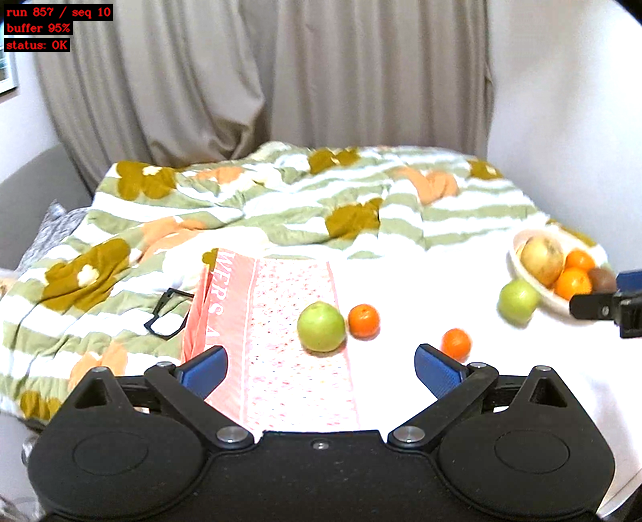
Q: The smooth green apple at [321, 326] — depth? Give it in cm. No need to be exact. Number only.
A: 30
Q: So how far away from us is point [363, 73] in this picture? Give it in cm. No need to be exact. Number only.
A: 112
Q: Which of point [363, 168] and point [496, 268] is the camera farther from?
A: point [363, 168]
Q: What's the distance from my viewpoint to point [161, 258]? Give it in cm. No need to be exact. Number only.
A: 71
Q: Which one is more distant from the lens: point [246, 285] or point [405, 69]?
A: point [405, 69]
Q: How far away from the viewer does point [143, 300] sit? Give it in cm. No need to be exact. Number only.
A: 65
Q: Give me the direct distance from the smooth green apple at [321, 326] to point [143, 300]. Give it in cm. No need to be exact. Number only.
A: 56
